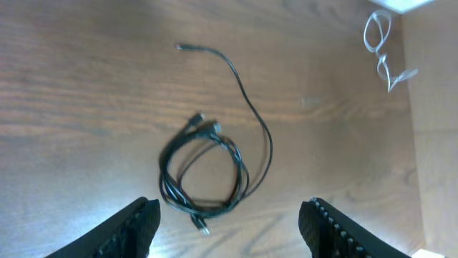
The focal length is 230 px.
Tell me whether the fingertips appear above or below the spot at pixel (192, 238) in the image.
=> above
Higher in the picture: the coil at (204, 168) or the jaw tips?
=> the coil at (204, 168)
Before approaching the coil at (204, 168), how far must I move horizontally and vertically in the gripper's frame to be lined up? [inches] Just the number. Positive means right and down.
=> (-1.7, 6.0)
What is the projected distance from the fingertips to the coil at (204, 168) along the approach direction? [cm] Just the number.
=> 24.3
